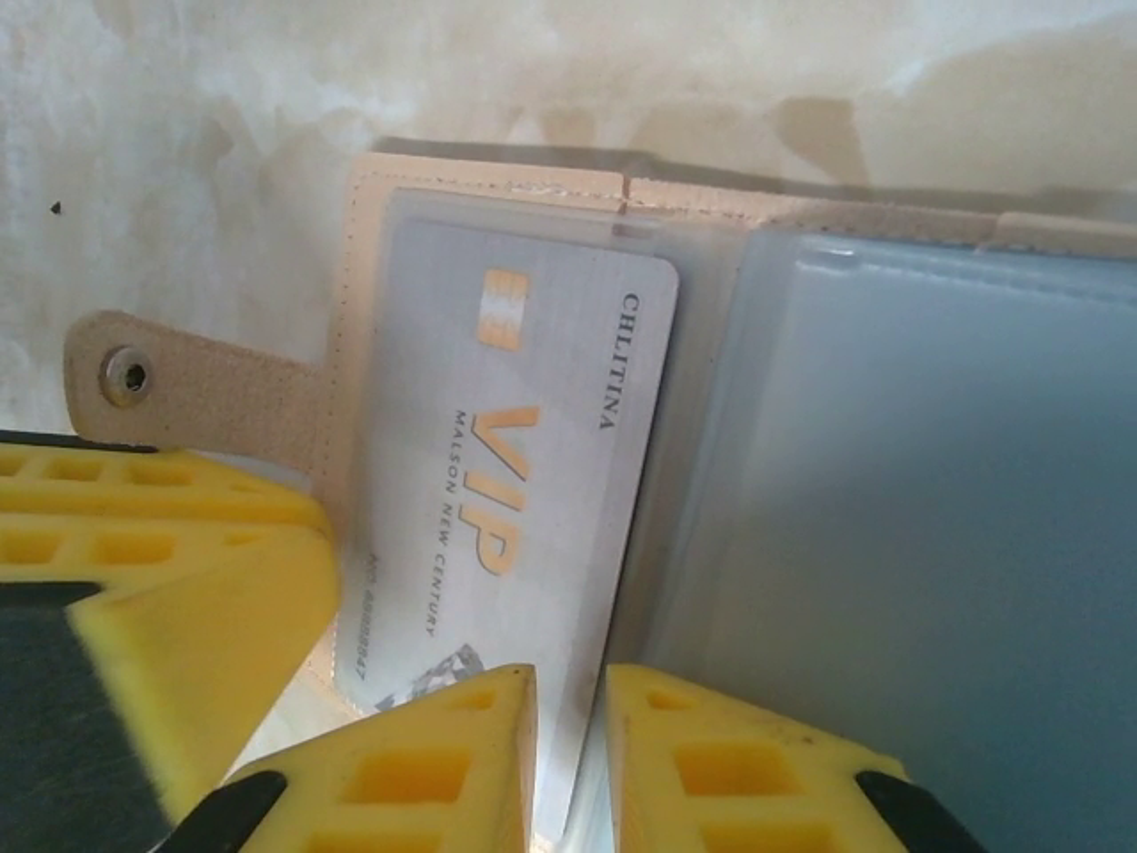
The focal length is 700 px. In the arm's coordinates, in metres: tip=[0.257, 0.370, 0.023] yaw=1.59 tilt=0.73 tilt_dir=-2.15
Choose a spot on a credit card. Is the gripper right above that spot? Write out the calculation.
Credit card: pixel (507, 480)
Going straight down, the gripper lands at: (590, 687)
Gap right in the picture ≈ -0.016 m
Gap up in the picture ≈ 0.028 m
Picture right, in the arm's axes = (cos(yaw), sin(yaw)) = (cos(1.59), sin(1.59)) = (-0.019, 1.000)
Picture up, in the arm's axes = (-sin(yaw), cos(yaw)) = (-1.000, -0.019)
Move = gap right × picture right + gap up × picture up = -0.016 × (-0.019, 1.000) + 0.028 × (-1.000, -0.019) = (-0.028, -0.017) m
New position = tip + move = (0.257, 0.370) + (-0.028, -0.017) = (0.229, 0.353) m
Length of the move = √((-0.028)² + (-0.017)²) = 0.033 m
Lined up (within 0.02 m)? 0.033 ≥ 0.02, so no
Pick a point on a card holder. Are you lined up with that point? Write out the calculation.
Card holder: pixel (365, 196)
Going straight down, the gripper lands at: (590, 687)
Gap right in the picture ≈ -0.054 m
Gap up in the picture ≈ 0.077 m
Picture right, in the arm's axes = (cos(yaw), sin(yaw)) = (cos(1.59), sin(1.59)) = (-0.019, 1.000)
Picture up, in the arm's axes = (-sin(yaw), cos(yaw)) = (-1.000, -0.019)
Move = gap right × picture right + gap up × picture up = -0.054 × (-0.019, 1.000) + 0.077 × (-1.000, -0.019) = (-0.076, -0.055) m
New position = tip + move = (0.257, 0.370) + (-0.076, -0.055) = (0.181, 0.315) m
Length of the move = √((-0.076)² + (-0.055)²) = 0.094 m
Lined up (within 0.02 m)? 0.094 ≥ 0.02, so no
